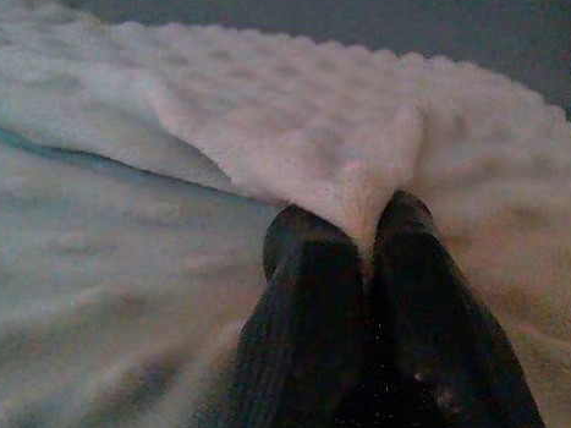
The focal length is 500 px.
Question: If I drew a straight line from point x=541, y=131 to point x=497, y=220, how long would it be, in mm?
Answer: Looks like 42 millimeters.

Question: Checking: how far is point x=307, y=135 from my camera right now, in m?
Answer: Maybe 0.104 meters.

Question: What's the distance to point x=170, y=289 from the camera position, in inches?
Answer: It's roughly 3.7 inches from the lens.

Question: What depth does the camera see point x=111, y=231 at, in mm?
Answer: About 101 millimeters from the camera.

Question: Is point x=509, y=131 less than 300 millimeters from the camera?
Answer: yes

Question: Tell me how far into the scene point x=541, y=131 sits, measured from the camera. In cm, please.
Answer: Approximately 13.7 centimeters.

